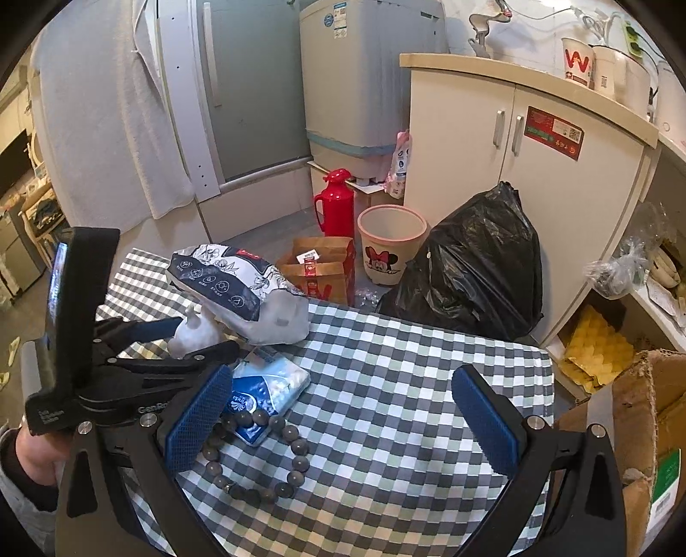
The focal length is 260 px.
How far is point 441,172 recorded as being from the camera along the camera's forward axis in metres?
0.725

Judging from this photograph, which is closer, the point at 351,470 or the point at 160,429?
the point at 160,429

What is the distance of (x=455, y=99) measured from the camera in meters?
0.537

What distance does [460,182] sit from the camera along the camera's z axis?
0.680 m

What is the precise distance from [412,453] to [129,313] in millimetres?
345

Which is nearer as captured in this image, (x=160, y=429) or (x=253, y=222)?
(x=160, y=429)

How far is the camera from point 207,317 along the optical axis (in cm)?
18.3

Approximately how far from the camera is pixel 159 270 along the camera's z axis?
296mm

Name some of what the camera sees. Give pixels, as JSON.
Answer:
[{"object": "bead bracelet", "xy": [257, 454]}]

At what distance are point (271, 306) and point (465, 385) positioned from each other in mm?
133

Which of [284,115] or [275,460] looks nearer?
[275,460]

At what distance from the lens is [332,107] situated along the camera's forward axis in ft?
2.750

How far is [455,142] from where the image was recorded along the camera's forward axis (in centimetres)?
62.1

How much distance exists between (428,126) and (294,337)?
763 millimetres

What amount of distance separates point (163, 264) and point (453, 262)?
2.024ft

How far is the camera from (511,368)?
0.188 m

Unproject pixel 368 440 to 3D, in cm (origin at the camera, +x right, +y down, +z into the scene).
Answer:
(1.8, 11.0, 16.8)

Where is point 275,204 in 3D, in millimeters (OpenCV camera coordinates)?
(-350, -430, 1296)
